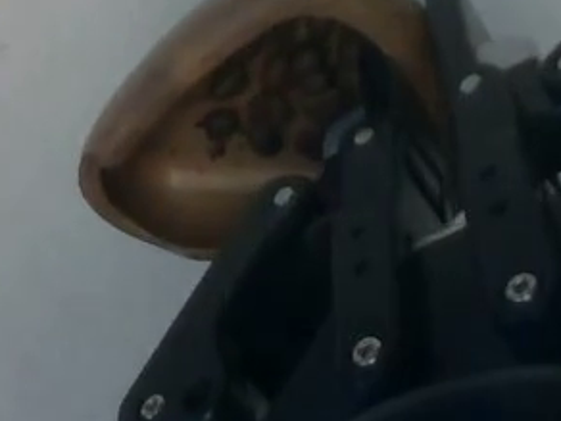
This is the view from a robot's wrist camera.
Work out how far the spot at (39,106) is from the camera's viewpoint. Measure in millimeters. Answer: 433 mm.
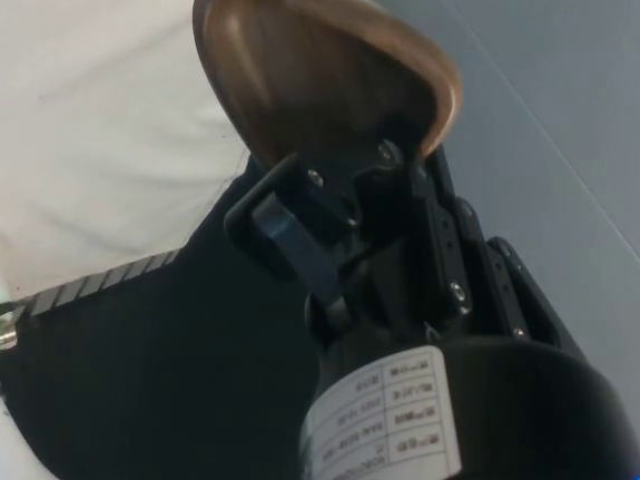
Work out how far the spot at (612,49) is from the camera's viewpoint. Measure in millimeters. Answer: 1076 mm.
